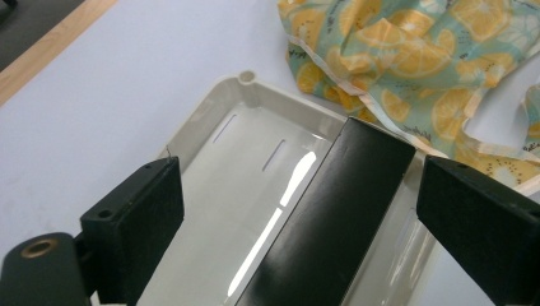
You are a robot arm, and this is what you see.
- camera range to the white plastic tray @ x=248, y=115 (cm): 26.6
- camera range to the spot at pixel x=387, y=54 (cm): 18.6
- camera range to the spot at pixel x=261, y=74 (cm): 28.8
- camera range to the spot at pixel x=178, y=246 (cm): 22.5
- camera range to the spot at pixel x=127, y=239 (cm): 6.6
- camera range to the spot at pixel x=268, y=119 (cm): 26.3
